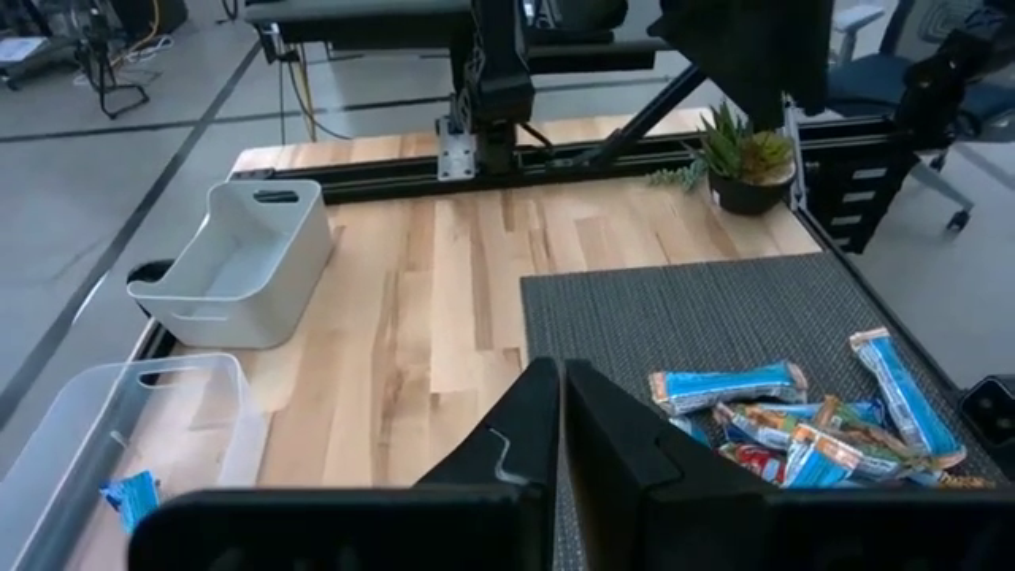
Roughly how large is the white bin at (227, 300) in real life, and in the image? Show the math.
True size ≈ 22.1 cm
Edge pixels: (182, 342), (318, 185)
Size in the image = √((318 - 182)² + (342 - 185)²) = 208 px
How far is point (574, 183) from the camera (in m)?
0.71
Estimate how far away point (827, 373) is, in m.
0.47
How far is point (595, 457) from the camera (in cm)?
7.6
